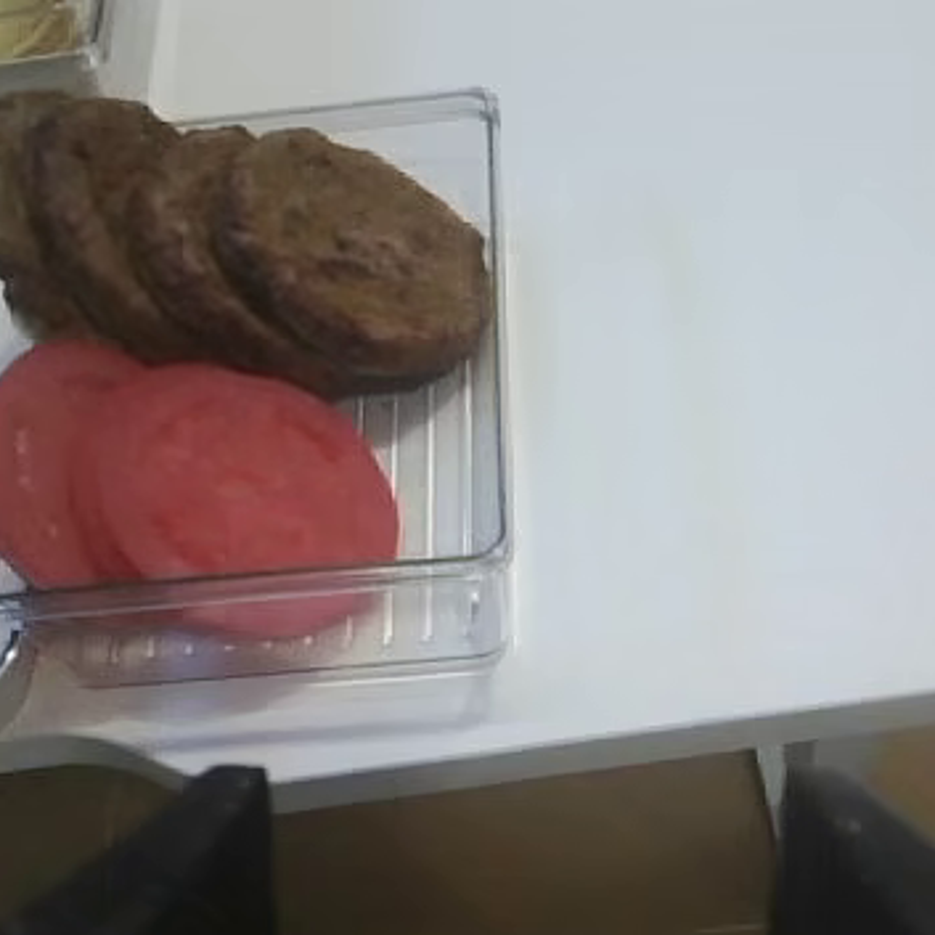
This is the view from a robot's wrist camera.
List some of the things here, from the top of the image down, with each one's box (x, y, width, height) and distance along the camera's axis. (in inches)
brown burger patty: [26, 98, 175, 262], 14.5 in
brown burger patty: [130, 127, 217, 268], 14.4 in
brown burger patty: [212, 130, 281, 251], 15.4 in
red tomato slice: [82, 366, 318, 272], 13.5 in

